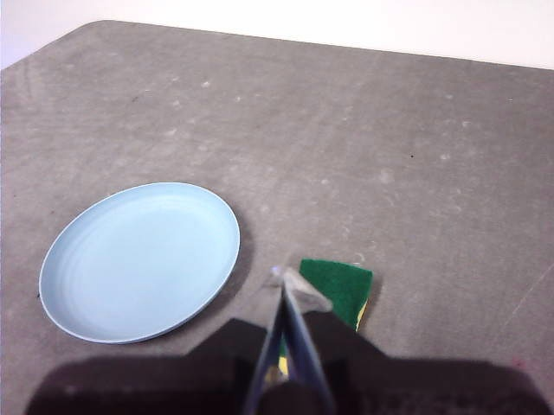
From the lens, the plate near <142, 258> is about 421 millimeters away.
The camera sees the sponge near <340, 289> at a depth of 344 millimeters.
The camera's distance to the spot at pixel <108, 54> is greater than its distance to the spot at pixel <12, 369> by 450 millimeters.
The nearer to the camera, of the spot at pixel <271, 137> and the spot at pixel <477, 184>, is the spot at pixel <477, 184>.
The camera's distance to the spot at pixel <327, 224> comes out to 442 millimeters.
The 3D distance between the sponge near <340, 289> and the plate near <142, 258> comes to 217 millimeters.
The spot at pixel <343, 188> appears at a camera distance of 481 millimeters.
